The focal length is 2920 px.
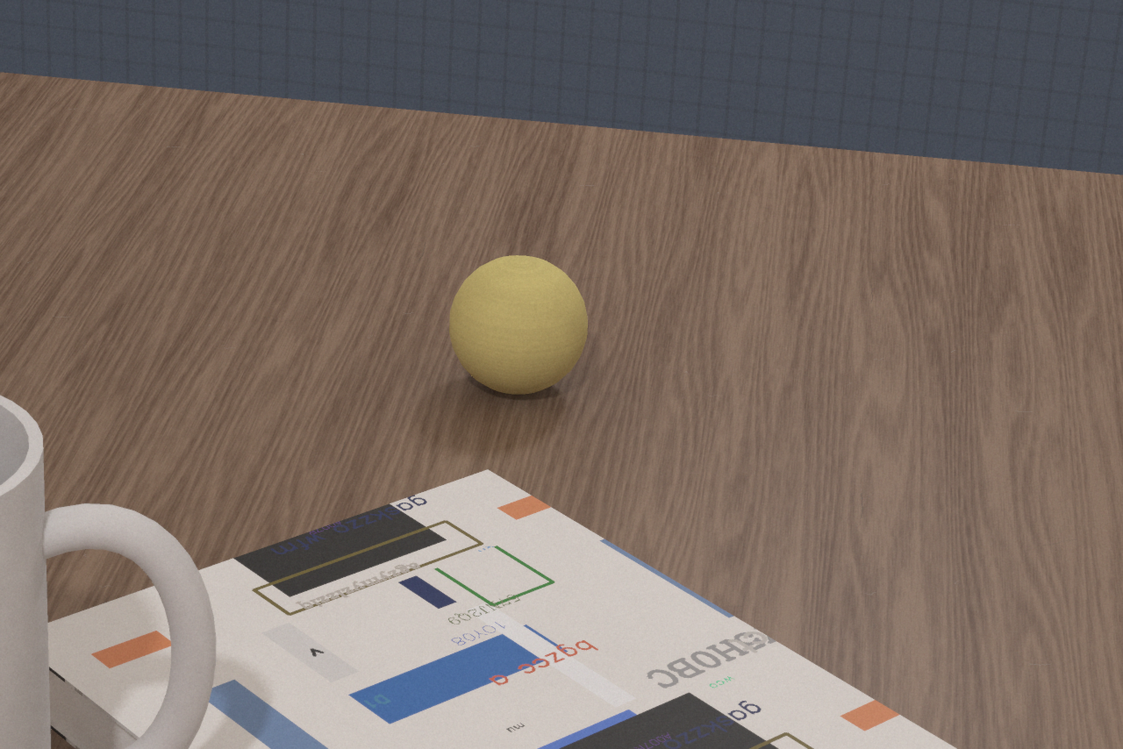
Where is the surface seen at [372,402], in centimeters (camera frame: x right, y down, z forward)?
(-5.8, 0.8, 89.4)

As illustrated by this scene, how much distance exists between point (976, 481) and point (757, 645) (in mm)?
151

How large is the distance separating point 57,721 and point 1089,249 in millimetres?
461

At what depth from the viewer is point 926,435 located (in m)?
0.894

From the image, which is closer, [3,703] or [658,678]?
[3,703]

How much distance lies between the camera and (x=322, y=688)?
0.712 metres

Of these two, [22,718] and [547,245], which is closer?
[22,718]

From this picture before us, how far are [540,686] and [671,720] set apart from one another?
3.4cm

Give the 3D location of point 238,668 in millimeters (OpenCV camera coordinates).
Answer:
(-79, 72, 718)

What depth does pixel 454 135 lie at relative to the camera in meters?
1.102

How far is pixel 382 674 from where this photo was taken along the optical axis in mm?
719

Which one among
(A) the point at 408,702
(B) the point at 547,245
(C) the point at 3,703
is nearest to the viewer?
(C) the point at 3,703

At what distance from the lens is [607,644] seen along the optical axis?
2.420ft

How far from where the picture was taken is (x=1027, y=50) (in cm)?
313.9

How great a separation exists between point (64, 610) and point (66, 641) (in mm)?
49

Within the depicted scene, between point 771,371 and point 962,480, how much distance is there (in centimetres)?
8.7

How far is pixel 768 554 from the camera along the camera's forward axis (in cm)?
82.1

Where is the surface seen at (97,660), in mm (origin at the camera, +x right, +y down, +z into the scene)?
(-114, 70, 717)

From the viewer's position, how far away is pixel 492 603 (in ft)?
2.469

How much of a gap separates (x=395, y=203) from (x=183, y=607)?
16.52 inches

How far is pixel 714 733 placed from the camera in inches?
27.66

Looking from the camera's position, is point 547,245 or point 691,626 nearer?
point 691,626

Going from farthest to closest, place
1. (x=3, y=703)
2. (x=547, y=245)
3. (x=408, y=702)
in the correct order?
(x=547, y=245) → (x=408, y=702) → (x=3, y=703)
